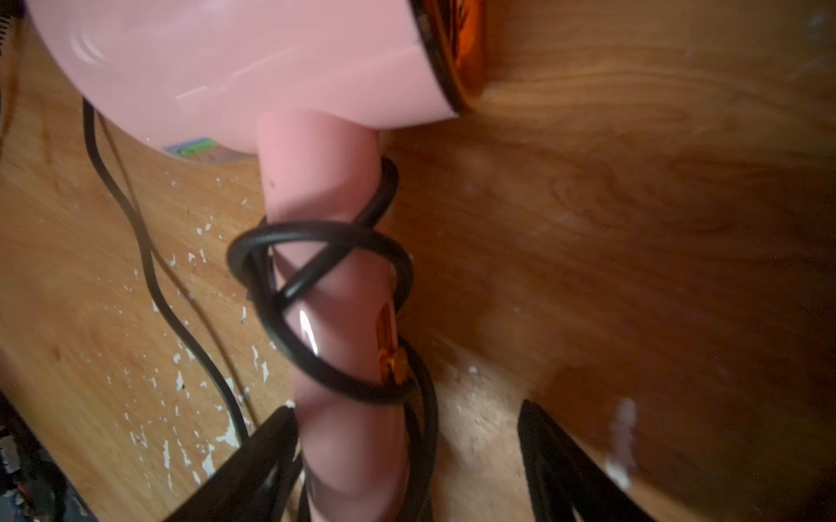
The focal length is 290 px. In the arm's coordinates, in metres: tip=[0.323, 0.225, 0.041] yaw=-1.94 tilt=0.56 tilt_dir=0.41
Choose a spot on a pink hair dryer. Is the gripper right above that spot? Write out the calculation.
Pink hair dryer: pixel (283, 80)
Where the gripper would land: (410, 421)
Gap right in the image ~ -0.018 m
Gap up in the image ~ 0.088 m
Image right, in the arm's axes = (cos(yaw), sin(yaw)) = (cos(-1.94), sin(-1.94)) = (-0.361, -0.933)
Image up, in the arm's axes = (-sin(yaw), cos(yaw)) = (0.933, -0.361)
Move = gap right * image right + gap up * image up = -0.018 * (-0.361, -0.933) + 0.088 * (0.933, -0.361) = (0.089, -0.015) m
New position = tip + move = (0.323, 0.225) + (0.089, -0.015) = (0.412, 0.210) m
Distance to move = sqrt(0.089**2 + (-0.015)**2) = 0.090 m
Lined up (within 0.02 m)? 0.090 >= 0.02, so no
